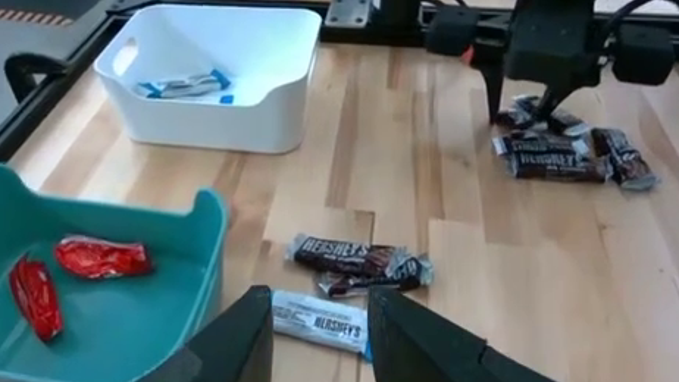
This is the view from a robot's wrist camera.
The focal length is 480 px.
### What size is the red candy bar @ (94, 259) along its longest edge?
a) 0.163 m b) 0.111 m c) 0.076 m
c

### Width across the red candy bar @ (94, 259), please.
0.027 m.

